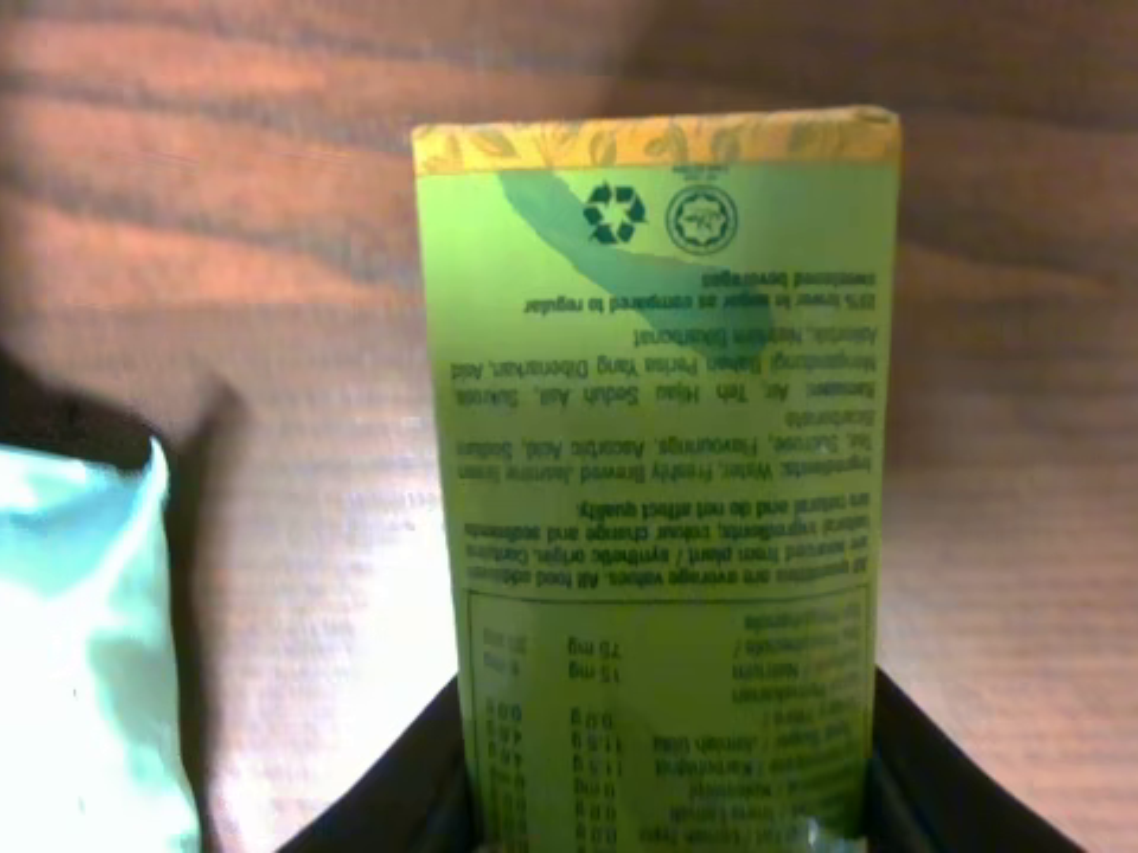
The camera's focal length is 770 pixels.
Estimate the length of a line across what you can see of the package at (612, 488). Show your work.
Physical size ≈ 3.7 cm
Endpoints: (444, 495), (880, 477)
Apparent size = √((880 − 444)² + (495 − 477)²) = 436 px
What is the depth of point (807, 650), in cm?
6.5
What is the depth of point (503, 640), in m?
0.066
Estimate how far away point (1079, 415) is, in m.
0.118
